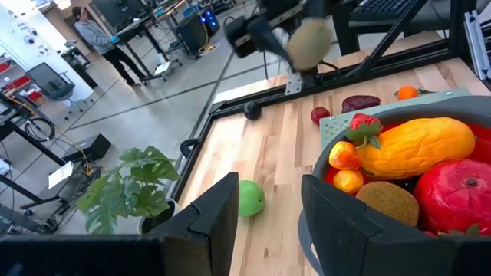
Which direction in the picture, left or right, would the kiwi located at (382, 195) travel if it were pushed directly toward the gripper?
left
During a left-to-right gripper sweep in the camera's view, is the kiwi reached after or before the gripper's present spot?
after
